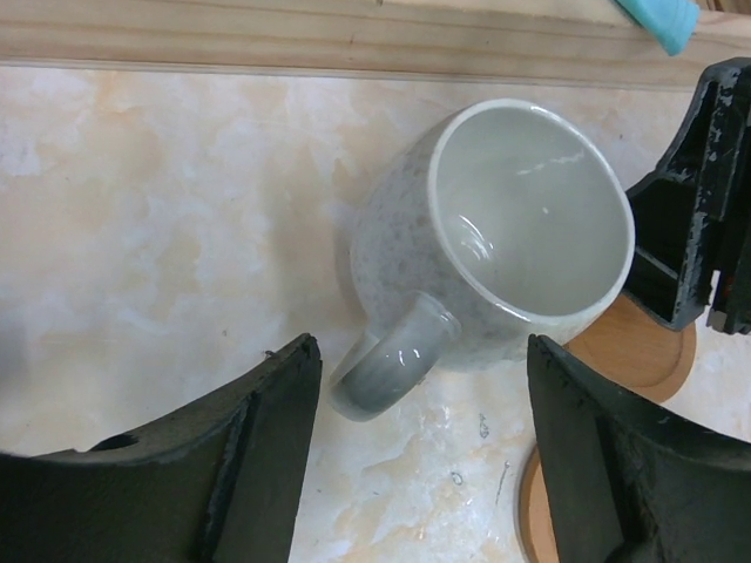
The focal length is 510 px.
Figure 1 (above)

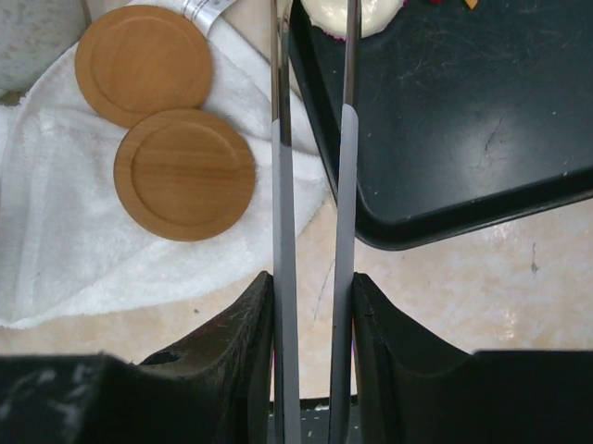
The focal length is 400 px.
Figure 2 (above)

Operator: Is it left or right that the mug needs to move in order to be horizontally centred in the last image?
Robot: right
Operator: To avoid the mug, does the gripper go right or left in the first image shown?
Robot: left
